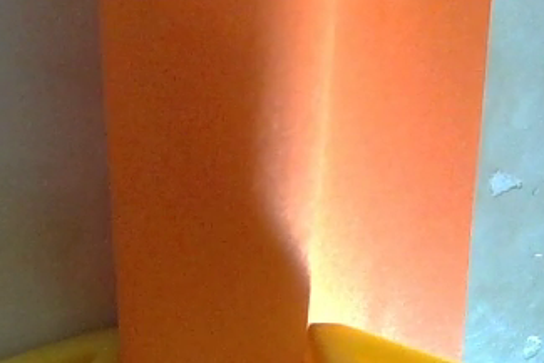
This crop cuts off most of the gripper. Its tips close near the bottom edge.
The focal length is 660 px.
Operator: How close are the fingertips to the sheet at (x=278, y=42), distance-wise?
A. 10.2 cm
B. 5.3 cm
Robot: B.
